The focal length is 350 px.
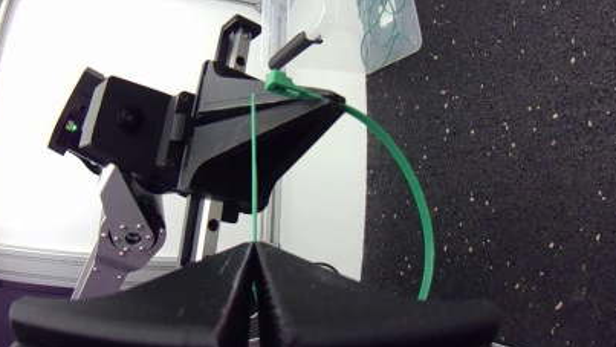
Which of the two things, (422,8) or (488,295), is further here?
(422,8)

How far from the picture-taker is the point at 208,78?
6.75 inches

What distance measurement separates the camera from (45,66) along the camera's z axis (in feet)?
2.020

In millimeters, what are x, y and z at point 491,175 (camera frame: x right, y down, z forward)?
(205, 4, 350)

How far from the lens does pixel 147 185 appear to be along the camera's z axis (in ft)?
0.854

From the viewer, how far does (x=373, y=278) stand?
514 mm

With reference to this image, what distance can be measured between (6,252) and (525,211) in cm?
90.7

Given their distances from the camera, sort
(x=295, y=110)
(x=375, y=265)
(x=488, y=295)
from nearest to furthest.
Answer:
1. (x=295, y=110)
2. (x=488, y=295)
3. (x=375, y=265)

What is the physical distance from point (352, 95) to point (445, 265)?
339mm

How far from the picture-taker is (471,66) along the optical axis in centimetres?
37.2

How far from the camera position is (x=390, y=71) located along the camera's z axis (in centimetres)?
50.6

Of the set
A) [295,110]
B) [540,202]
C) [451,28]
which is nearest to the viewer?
[295,110]

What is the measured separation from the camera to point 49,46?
0.620 metres

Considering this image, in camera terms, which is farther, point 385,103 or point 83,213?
point 83,213

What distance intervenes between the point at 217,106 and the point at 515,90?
0.317 meters

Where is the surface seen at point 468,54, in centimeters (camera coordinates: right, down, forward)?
(20.0, -14.1, 37.5)

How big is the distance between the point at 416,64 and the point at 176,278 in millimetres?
465

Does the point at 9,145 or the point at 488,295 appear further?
the point at 9,145

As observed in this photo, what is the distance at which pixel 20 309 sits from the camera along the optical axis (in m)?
0.033

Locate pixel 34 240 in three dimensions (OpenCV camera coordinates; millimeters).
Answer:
(-602, 162, 590)

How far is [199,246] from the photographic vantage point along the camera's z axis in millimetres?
177

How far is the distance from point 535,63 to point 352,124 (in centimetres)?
35.7

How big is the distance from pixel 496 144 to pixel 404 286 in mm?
227
